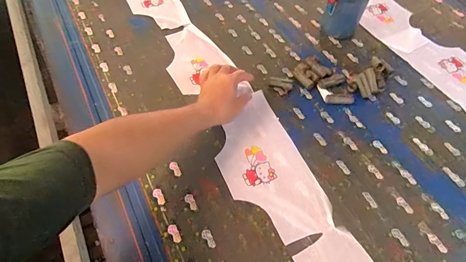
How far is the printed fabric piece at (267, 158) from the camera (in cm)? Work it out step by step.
Endpoints: (252, 95), (334, 226)
Real size: about 31.1 cm
Size in pixels = sqrt((334 - 252)^2 + (226 - 95)^2) = 155 px
Focal length: about 310 px
Distance = focal length * real size / size in pixels = 310 * 31.1 / 155 = 62.2 cm
